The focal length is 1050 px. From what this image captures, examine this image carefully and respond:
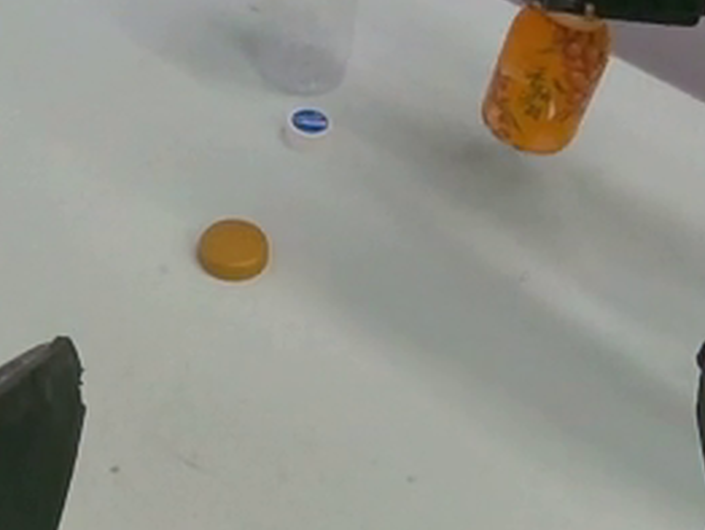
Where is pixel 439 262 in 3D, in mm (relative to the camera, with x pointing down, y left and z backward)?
(-2, -54, -639)

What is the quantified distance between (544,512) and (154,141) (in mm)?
338

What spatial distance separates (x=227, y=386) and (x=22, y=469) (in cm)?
42.9

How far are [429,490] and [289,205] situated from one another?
210mm

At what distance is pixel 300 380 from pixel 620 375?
0.605 feet

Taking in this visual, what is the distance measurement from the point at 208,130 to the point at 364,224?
127 mm

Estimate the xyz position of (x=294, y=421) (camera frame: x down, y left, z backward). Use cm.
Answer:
(8.0, 2.9, -54.6)

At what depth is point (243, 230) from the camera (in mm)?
620

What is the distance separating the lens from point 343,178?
679 mm

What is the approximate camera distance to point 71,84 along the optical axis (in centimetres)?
70.8

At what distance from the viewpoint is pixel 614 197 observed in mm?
705

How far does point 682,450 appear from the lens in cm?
56.8

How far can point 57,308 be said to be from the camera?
0.575m

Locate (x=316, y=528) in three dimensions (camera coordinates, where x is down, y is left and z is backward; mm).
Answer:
(125, 17, -505)

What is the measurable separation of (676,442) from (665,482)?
2.9cm

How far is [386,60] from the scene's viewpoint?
2.537 feet

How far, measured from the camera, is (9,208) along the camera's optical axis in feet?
2.035

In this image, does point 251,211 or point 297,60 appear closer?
point 251,211

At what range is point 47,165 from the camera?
650 mm
